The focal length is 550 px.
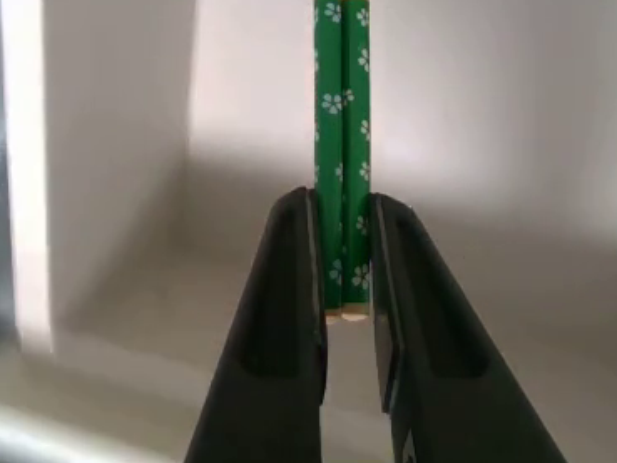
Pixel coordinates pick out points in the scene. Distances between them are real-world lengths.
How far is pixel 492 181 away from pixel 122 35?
217 mm

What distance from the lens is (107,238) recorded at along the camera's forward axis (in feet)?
0.942

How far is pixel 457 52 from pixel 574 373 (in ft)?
0.613

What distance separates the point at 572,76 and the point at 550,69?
1.2 cm

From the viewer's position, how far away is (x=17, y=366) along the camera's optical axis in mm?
259

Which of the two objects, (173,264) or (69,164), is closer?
(69,164)

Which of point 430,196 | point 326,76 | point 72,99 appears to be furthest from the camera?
point 430,196

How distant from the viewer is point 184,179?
1.165 ft

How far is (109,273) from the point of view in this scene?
293 mm

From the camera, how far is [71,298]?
26.8 cm

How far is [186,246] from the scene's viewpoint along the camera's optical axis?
1.187ft

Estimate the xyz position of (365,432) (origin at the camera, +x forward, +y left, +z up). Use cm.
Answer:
(21.6, -2.2, -7.9)

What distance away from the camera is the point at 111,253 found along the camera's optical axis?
293mm

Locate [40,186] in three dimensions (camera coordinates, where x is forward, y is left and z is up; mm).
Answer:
(236, 116, 20)

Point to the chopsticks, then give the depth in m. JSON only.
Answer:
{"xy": [340, 124], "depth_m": 0.136}

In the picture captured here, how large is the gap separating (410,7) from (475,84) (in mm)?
56

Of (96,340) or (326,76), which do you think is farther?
(96,340)

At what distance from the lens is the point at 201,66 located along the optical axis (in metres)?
0.333
